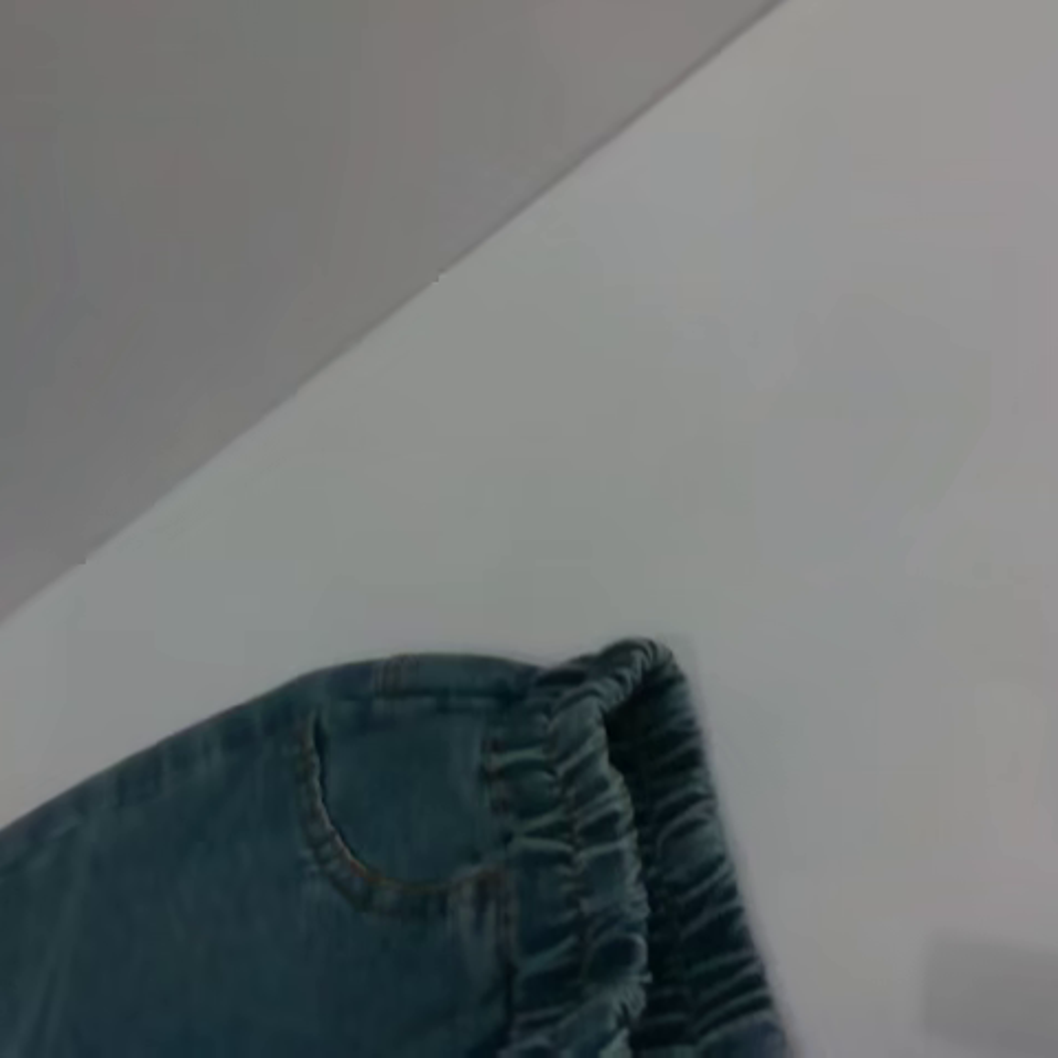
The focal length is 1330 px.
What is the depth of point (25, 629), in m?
0.605
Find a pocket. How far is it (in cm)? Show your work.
Pixel: (397, 816)
Edge pixels: (396, 718), (400, 914)
Apparent size = sqrt((400 - 396)^2 + (914 - 718)^2) = 196 px
Actual size ≈ 6.0 cm
Depth = focal length * actual size / apparent size = 1330 * 6.0 / 196 = 40.7 cm
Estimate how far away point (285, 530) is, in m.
0.511
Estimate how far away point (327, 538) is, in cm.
49.2
